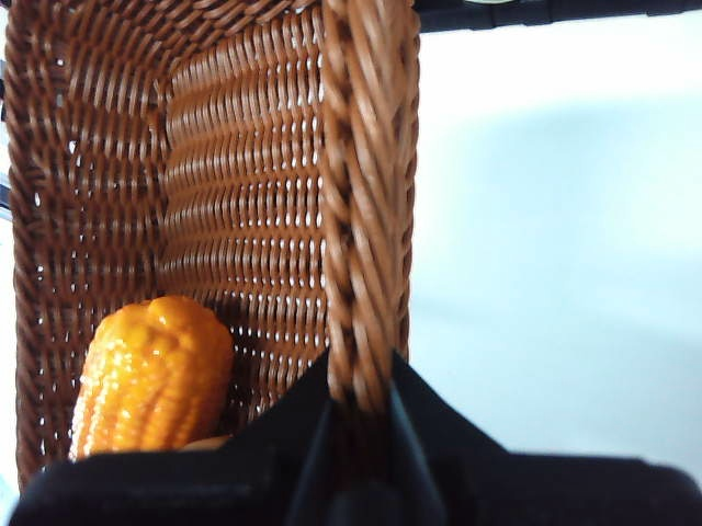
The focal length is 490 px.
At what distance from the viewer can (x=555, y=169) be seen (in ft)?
1.22

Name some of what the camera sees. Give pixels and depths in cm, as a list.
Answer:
- corn (154, 378): 17.0 cm

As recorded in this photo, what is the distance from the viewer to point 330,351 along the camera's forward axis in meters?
0.11

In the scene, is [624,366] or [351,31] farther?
[624,366]

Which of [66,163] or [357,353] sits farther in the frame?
[66,163]

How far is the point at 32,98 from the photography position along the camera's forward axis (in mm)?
211

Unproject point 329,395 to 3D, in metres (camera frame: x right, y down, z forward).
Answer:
(-0.006, 0.027, 0.101)

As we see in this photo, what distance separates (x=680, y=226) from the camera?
0.31 meters

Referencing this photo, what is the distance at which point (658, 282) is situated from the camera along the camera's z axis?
0.996 ft

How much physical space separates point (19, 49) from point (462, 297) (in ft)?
0.97

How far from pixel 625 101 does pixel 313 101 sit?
0.922 feet

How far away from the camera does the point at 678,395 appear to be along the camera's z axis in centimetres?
27.5

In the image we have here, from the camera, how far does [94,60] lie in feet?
0.75

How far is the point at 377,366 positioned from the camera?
0.344ft

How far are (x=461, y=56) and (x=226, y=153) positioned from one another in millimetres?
334

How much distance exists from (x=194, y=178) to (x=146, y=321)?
0.261 ft

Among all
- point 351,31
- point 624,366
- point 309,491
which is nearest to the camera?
point 309,491

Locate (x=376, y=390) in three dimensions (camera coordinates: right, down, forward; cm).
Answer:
(0.4, 2.7, 10.4)
